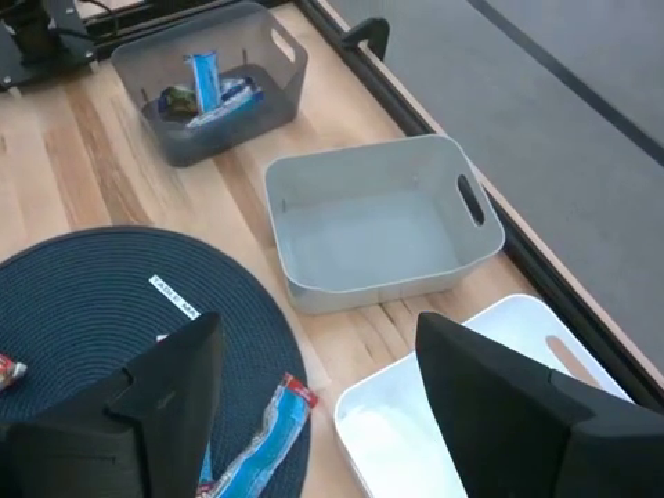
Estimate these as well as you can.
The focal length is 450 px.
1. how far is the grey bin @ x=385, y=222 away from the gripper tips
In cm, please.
38.8 cm.
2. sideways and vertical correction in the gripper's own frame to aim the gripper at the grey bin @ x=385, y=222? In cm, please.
Right by 10.3 cm; down by 8.3 cm.
